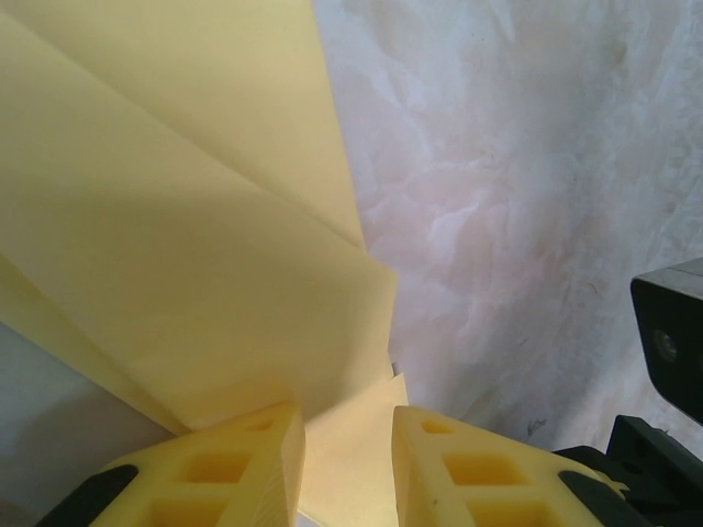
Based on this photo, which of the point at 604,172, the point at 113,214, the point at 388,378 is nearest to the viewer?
the point at 113,214

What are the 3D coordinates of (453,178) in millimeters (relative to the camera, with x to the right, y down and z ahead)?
(29, -24, 117)

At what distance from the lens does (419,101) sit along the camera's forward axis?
0.104 m

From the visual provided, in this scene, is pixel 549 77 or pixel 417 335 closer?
pixel 417 335

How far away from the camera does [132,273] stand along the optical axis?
67 millimetres

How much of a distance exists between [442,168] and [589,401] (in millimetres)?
160

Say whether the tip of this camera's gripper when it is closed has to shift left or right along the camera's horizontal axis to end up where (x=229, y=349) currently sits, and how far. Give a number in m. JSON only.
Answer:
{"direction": "left", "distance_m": 0.022}

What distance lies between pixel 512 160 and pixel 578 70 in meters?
0.051

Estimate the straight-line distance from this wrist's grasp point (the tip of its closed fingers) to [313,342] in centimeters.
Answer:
2.0

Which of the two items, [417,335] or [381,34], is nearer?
[381,34]

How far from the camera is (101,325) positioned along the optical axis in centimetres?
6.5

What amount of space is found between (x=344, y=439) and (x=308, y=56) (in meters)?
0.084

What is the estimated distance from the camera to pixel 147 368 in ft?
0.231

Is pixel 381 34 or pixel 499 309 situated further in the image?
pixel 499 309

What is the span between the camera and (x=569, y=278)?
0.172 m

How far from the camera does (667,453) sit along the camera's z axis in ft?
0.400

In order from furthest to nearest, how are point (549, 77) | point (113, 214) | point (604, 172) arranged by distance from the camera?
point (604, 172)
point (549, 77)
point (113, 214)

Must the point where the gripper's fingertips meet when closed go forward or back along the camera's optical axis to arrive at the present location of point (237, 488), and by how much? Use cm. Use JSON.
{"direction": "back", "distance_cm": 3.5}

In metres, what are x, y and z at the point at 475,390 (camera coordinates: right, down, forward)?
(0.043, 0.040, 0.141)

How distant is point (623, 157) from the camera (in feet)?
0.619

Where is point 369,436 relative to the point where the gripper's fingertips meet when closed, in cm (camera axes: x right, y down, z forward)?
(0.6, 0.8, 1.5)

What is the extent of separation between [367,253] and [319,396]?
0.112 feet

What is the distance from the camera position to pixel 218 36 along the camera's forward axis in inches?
2.82

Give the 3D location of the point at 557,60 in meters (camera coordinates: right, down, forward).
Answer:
(0.071, -0.068, 0.142)

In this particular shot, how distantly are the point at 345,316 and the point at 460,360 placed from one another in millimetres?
54

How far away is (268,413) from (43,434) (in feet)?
0.120

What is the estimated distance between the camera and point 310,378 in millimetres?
92
